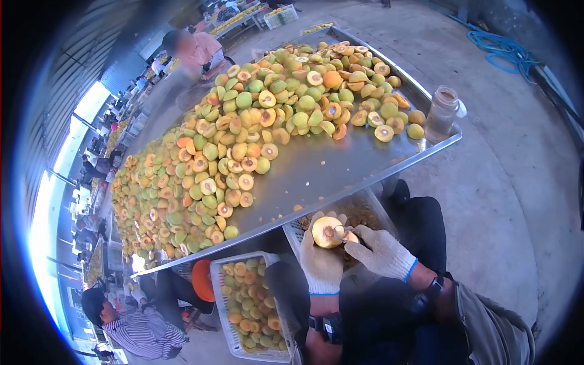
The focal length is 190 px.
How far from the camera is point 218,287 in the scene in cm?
76.6

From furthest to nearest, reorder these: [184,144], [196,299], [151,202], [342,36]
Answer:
[196,299], [342,36], [151,202], [184,144]

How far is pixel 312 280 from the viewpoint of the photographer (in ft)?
1.117

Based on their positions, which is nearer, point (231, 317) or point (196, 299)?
point (231, 317)

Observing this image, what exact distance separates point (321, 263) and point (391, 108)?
1.773 ft

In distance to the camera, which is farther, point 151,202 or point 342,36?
point 342,36

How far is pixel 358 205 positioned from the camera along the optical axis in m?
0.883

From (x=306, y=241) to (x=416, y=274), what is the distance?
22.9 cm

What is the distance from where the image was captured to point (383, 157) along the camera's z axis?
0.555m

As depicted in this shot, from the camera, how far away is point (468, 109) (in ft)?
3.065

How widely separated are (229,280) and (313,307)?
667 mm

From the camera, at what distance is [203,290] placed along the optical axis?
2.740ft

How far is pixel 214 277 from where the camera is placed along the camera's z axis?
30.85 inches

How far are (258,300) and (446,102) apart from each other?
1011 mm

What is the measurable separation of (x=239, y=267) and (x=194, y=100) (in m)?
1.521

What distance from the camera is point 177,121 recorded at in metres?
1.154

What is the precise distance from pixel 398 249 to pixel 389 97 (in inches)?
21.01

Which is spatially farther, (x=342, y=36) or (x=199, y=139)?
(x=342, y=36)

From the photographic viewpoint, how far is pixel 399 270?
28.9 centimetres

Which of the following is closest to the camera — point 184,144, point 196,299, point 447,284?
point 447,284

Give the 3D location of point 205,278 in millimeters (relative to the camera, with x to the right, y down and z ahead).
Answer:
(-590, 513, 862)

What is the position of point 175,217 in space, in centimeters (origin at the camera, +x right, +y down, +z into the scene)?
(-54.9, 12.1, 62.1)

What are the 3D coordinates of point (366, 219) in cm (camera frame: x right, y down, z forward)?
(25.7, 14.2, 80.9)
